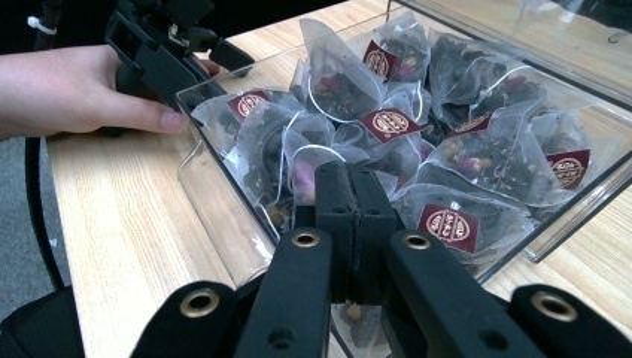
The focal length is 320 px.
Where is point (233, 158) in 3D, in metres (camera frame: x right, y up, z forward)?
(-0.038, 0.010, 0.149)

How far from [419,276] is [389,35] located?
0.16 m

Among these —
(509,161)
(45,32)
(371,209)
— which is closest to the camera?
(371,209)

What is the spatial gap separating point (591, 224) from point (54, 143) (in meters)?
0.42

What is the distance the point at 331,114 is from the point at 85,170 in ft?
0.72

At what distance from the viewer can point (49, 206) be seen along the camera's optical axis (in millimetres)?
927

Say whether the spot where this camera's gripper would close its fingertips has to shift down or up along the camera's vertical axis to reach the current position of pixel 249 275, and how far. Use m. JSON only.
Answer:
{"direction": "down", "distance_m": 0.050}

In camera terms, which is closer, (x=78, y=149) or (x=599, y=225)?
(x=599, y=225)

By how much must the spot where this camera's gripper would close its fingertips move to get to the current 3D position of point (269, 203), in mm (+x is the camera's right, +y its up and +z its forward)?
(-29, -2, 30)

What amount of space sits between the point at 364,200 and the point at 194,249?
15.9cm

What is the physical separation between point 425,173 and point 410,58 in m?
0.07

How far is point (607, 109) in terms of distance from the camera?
0.13m

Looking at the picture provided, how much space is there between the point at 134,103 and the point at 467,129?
8.87 inches

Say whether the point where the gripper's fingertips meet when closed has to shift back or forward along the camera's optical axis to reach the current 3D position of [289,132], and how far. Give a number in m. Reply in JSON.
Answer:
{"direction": "forward", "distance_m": 0.027}

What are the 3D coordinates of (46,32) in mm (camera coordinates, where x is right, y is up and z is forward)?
(-209, 116, 251)

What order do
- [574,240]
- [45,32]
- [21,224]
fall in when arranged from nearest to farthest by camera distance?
1. [574,240]
2. [45,32]
3. [21,224]

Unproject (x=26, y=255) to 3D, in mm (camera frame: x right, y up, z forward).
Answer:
(-785, -206, 874)

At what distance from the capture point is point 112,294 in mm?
193

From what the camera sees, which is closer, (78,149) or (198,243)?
(198,243)

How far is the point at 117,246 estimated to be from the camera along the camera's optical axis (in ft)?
0.70

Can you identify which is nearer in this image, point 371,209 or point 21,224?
point 371,209

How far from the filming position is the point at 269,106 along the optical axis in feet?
0.51

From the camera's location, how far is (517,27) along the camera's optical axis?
0.31 meters

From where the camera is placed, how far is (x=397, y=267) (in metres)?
0.07

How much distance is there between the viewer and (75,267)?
20.5 cm

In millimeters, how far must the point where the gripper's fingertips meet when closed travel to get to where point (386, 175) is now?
34

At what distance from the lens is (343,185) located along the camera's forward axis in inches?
3.93
